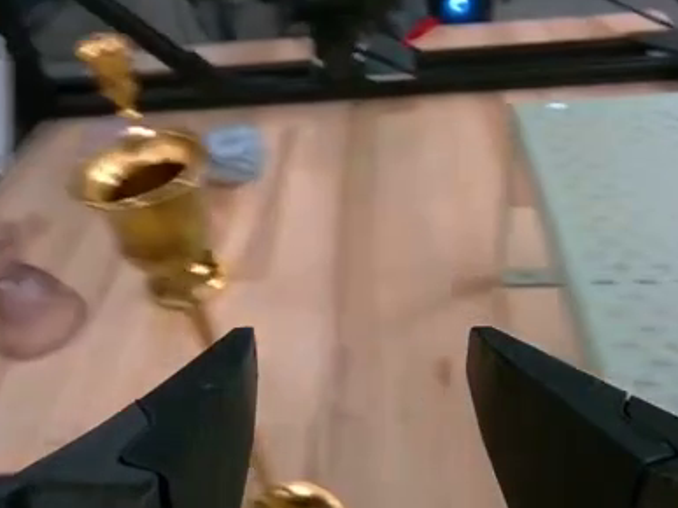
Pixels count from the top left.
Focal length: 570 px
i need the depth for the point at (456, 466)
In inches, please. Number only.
12.5

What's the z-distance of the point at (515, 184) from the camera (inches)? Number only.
19.8

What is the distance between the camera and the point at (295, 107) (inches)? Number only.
25.2

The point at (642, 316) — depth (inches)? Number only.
8.5

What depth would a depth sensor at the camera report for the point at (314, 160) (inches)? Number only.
22.0

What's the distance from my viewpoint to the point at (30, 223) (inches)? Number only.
20.6

